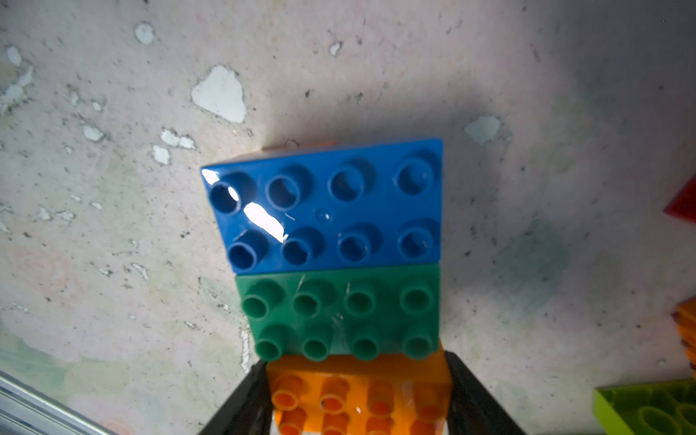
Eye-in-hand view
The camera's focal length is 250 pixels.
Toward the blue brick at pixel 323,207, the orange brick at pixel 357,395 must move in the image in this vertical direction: up.
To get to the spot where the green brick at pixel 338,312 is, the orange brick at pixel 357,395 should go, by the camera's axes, 0.006 m left, 0.028 m up and 0.007 m back.
